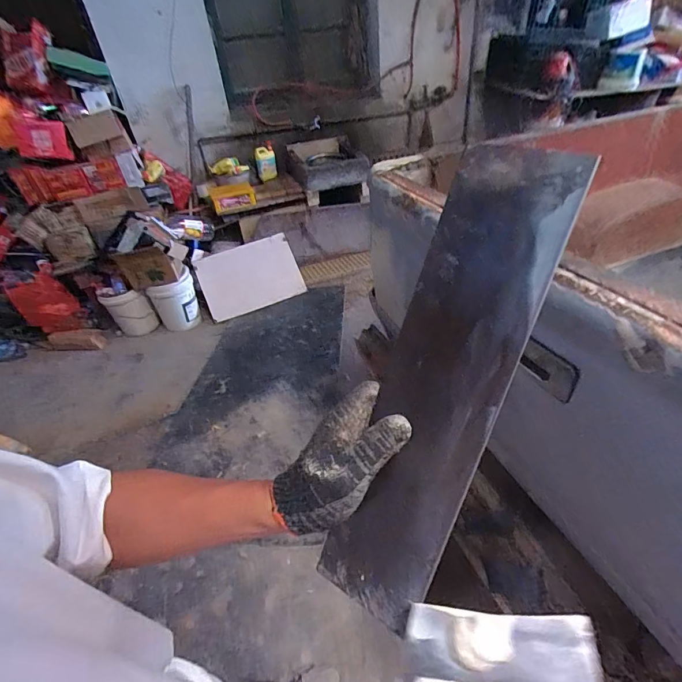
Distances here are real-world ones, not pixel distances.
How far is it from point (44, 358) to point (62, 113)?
100.1 cm

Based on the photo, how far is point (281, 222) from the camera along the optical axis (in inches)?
86.29

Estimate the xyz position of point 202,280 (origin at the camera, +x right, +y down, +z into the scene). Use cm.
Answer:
(-71.2, -31.2, 204.9)

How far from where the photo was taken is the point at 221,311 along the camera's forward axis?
2.187 meters

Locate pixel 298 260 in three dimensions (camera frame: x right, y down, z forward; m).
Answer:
(-0.265, -0.497, 2.465)

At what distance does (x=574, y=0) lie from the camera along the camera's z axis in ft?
5.569

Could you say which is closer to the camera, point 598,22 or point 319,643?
point 319,643

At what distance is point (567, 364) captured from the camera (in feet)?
2.029

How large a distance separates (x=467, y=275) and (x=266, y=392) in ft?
5.498

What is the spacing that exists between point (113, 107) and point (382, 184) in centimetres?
93.3

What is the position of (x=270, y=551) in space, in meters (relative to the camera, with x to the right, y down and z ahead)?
(-0.239, 0.716, 1.361)

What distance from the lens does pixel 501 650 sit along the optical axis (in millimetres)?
268

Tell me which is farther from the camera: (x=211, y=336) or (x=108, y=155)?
(x=211, y=336)

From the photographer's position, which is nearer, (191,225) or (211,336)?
(191,225)

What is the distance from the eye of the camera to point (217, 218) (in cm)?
189.9

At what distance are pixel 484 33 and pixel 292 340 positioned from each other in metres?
1.788

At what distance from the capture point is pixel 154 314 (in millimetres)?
1927

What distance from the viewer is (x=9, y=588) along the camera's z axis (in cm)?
25.2

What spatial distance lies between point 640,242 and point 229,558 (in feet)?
5.453

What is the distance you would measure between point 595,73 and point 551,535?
6.954ft

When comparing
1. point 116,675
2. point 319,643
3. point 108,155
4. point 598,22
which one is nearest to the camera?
point 116,675

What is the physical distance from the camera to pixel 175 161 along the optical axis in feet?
6.221

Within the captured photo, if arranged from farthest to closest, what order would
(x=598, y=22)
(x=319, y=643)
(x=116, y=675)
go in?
(x=598, y=22), (x=319, y=643), (x=116, y=675)
